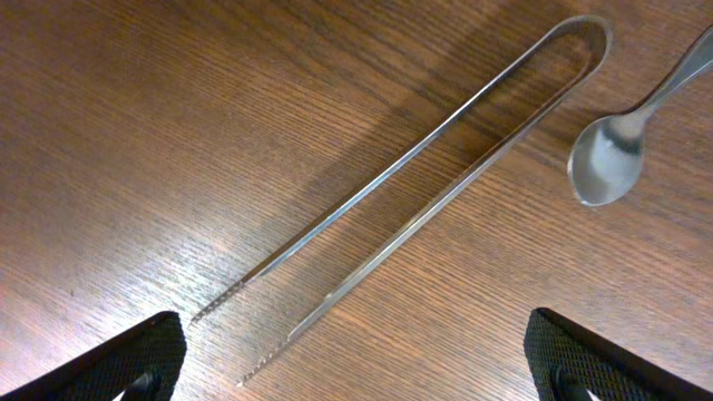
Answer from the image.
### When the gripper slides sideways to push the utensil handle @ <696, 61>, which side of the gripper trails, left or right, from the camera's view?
left

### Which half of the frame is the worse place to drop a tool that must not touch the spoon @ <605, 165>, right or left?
right

